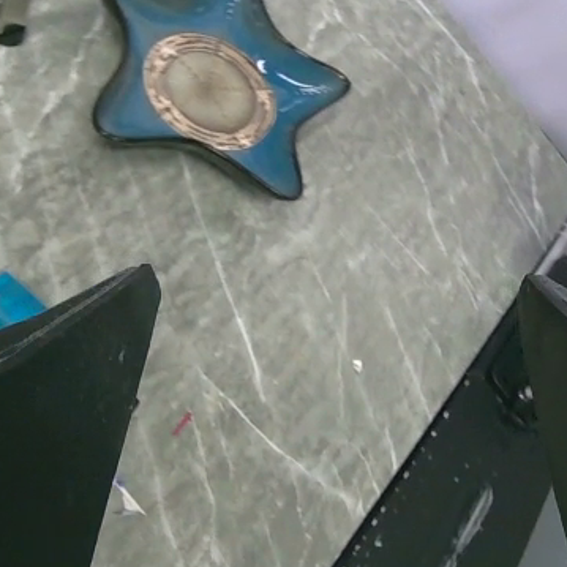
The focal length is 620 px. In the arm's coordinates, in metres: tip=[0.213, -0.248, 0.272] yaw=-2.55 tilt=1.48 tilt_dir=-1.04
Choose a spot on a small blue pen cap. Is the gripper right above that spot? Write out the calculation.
Small blue pen cap: pixel (2, 302)
Where the gripper would land: (85, 460)
Gap right in the picture ≈ -0.064 m
Gap up in the picture ≈ 0.070 m
Picture right, in the arm's axes = (cos(yaw), sin(yaw)) = (cos(-2.55), sin(-2.55)) = (-0.830, -0.558)
Picture up, in the arm's axes = (-sin(yaw), cos(yaw)) = (0.558, -0.830)
Move = gap right × picture right + gap up × picture up = -0.064 × (-0.830, -0.558) + 0.070 × (0.558, -0.830) = (0.092, -0.022) m
Goal = tip + move = (0.213, -0.248) + (0.092, -0.022) = (0.305, -0.270) m
Distance to move = √(0.092² + (-0.022)²) = 0.095 m
Lined up (within 0.02 m)? 0.095 ≥ 0.02, so no
